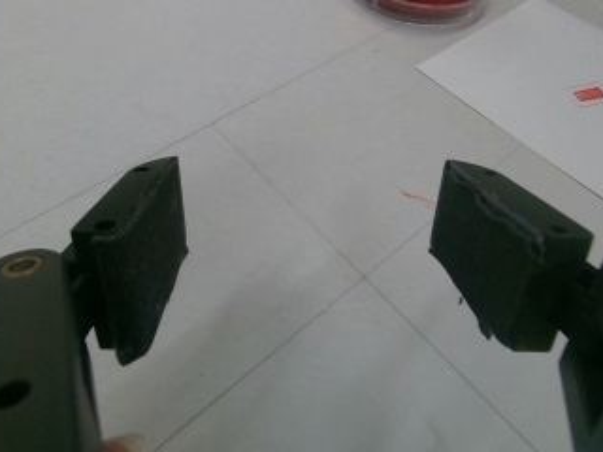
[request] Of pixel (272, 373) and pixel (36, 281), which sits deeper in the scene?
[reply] Pixel (272, 373).
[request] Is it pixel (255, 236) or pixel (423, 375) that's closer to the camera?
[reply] Pixel (423, 375).
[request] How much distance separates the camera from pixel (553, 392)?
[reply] About 0.127 m.
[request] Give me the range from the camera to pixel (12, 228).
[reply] About 0.141 m.
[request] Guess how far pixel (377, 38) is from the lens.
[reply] About 0.213 m.
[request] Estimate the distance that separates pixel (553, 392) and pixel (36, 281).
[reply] About 0.141 m.
